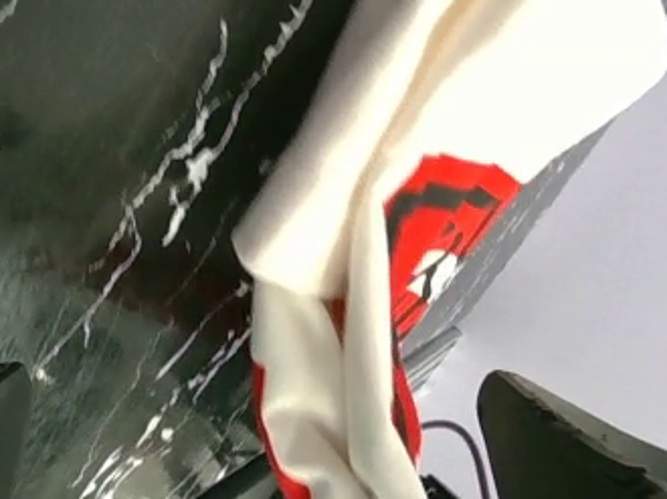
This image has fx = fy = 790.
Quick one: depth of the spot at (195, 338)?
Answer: 244mm
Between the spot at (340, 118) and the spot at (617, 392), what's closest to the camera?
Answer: the spot at (340, 118)
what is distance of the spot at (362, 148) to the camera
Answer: 169mm
